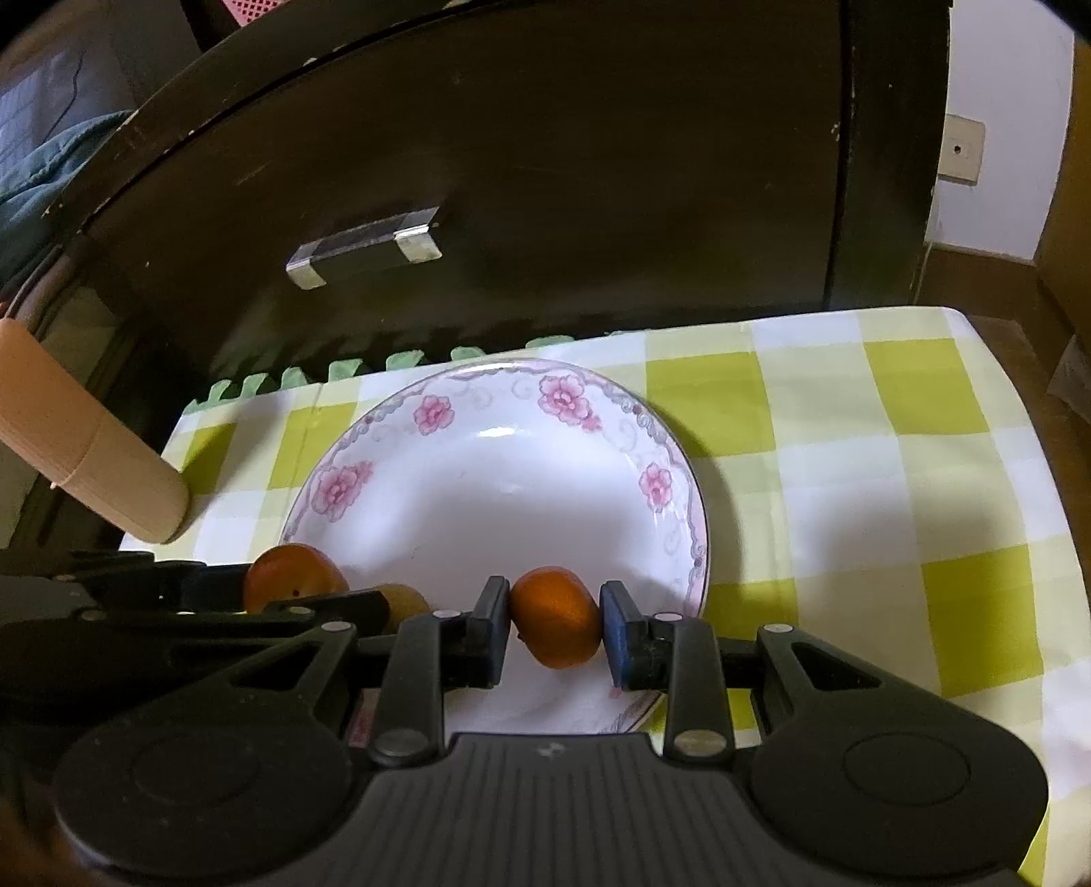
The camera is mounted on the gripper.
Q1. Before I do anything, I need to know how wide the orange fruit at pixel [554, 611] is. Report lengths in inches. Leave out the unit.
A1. 0.8

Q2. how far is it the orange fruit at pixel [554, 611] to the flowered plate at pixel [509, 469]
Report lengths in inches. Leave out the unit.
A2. 4.3

